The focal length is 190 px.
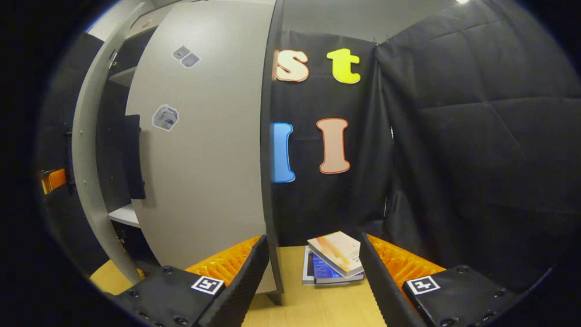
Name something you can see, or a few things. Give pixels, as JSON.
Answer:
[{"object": "light wooden tabletop", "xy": [303, 324]}, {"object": "white shelf", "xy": [126, 215]}]

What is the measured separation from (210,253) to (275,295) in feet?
1.23

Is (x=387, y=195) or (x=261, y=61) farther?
(x=387, y=195)

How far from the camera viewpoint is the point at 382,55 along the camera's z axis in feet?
2.87

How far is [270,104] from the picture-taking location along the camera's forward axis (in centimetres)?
32.8

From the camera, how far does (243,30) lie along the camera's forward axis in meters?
0.27

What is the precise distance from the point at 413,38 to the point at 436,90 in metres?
0.41

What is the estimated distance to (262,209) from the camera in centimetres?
33.8

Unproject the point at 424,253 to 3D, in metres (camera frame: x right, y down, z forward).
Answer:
(0.604, 0.494, 0.608)

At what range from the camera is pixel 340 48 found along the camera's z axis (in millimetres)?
935

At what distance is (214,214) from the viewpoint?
309 mm

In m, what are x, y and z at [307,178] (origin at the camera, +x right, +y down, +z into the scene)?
(0.087, 0.087, 0.948)

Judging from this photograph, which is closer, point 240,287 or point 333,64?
point 240,287

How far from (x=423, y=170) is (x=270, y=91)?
0.72m

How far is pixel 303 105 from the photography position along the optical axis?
36.53 inches

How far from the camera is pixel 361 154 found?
37.92 inches

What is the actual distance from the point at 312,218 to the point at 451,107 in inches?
34.95

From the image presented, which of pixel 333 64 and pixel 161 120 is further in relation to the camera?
pixel 333 64
